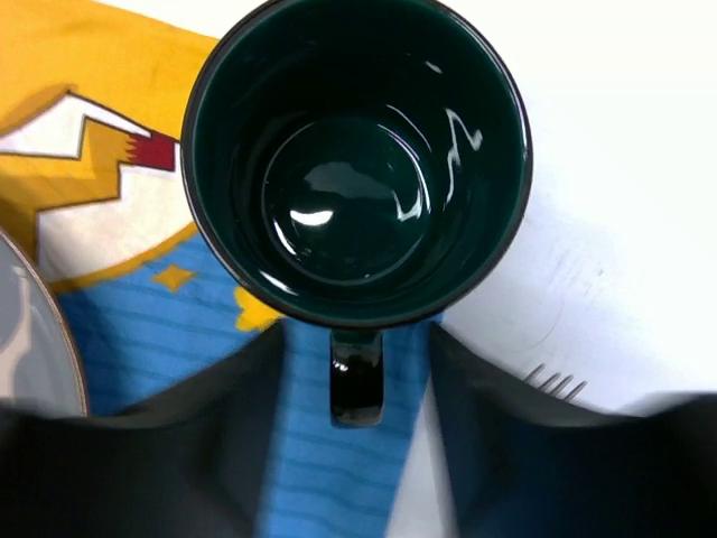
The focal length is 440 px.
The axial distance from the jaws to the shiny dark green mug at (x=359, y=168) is 4.9 cm.
